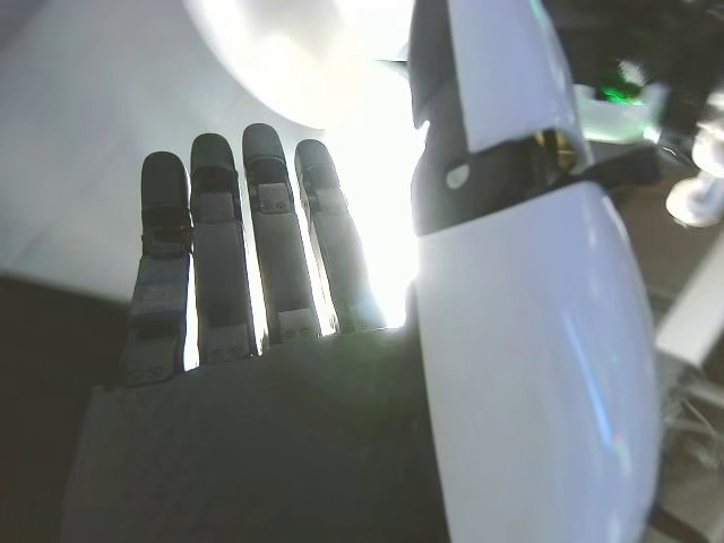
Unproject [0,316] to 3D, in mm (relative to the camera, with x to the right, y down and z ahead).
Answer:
(-356, 34, 333)

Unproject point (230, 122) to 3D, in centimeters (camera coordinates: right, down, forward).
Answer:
(-16.8, -19.8, 43.9)

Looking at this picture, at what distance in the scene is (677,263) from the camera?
1675 mm

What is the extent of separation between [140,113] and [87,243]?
0.490ft

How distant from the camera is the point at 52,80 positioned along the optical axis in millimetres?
294

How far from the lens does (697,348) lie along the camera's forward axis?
56.67 inches

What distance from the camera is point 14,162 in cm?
30.0

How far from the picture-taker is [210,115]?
418 millimetres

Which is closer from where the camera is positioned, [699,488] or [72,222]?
[72,222]

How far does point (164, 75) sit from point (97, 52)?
61 mm

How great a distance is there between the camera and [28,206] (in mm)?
322

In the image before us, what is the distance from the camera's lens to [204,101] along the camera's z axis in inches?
15.93

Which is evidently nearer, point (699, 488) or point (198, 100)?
point (198, 100)

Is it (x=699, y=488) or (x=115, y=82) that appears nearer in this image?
(x=115, y=82)

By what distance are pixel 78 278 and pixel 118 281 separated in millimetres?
41

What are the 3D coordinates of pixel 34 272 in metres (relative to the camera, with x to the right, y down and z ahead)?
(-0.332, -0.010, 0.345)

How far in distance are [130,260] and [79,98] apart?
176 mm

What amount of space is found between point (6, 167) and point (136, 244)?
0.449ft

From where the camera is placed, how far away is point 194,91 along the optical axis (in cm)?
39.0

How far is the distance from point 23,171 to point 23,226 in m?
0.052

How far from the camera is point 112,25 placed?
304mm
